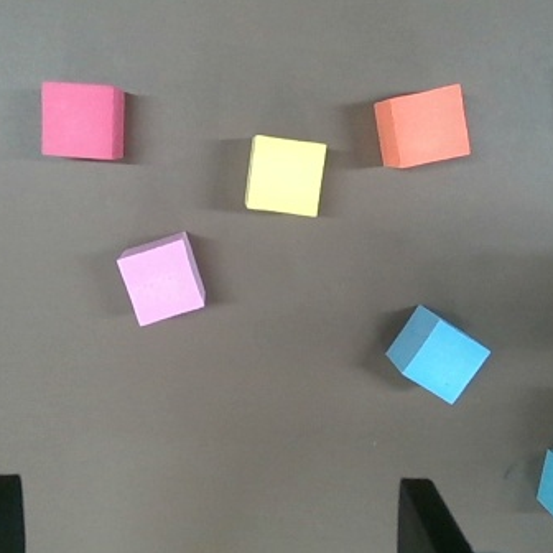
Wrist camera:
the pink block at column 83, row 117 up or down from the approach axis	up
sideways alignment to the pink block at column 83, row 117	left 13 cm
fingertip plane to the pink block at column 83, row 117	38 cm
